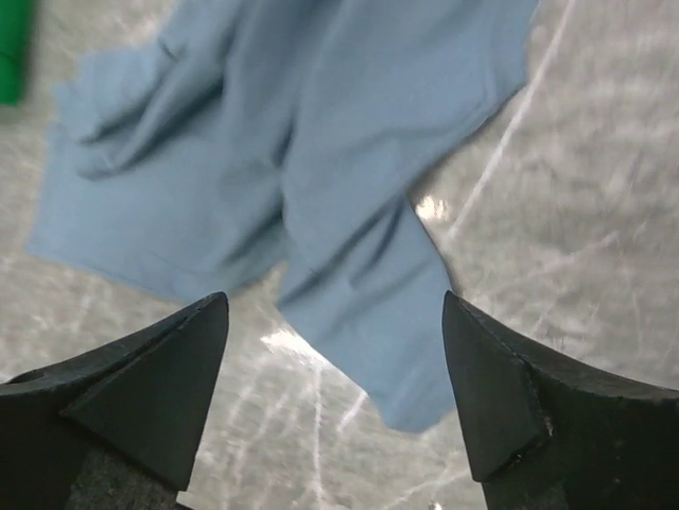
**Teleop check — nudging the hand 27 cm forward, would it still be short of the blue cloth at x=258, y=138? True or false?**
false

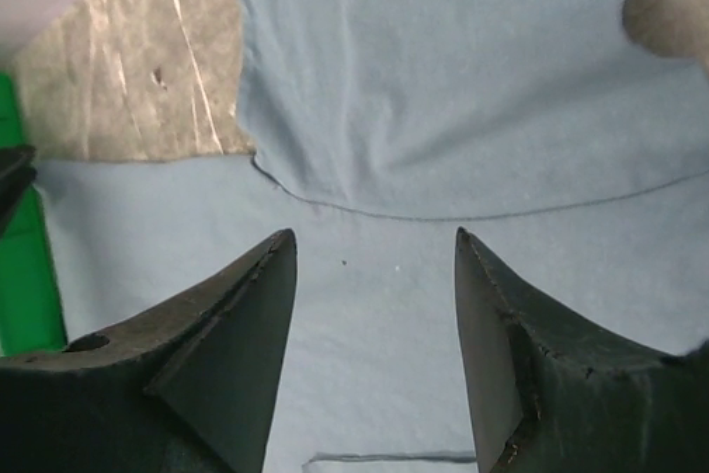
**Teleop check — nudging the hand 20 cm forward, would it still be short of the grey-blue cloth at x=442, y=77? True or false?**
false

